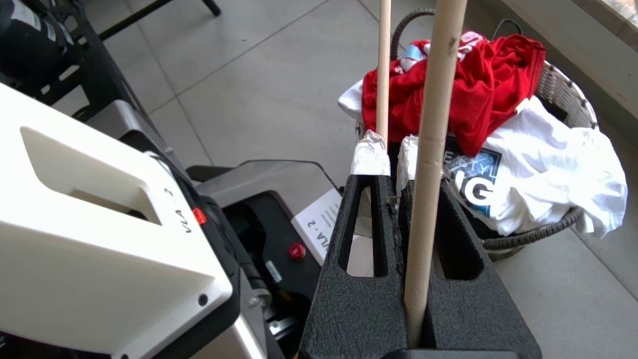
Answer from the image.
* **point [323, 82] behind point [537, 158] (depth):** 57 cm
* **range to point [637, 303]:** 76 cm
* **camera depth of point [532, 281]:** 83 cm
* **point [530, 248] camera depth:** 85 cm
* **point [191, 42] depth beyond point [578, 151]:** 77 cm
